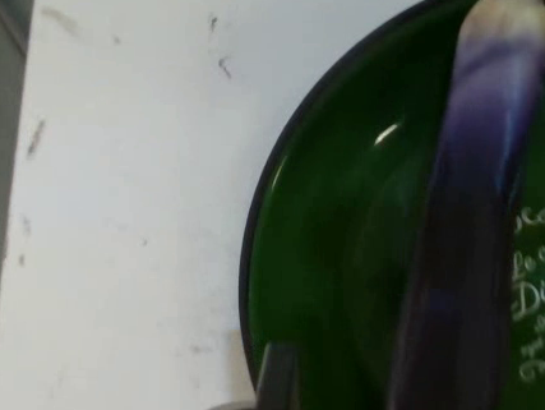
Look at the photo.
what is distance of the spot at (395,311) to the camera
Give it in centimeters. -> 29.9 cm.
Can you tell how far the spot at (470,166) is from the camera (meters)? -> 0.257 m.
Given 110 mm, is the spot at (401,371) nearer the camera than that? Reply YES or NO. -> NO.
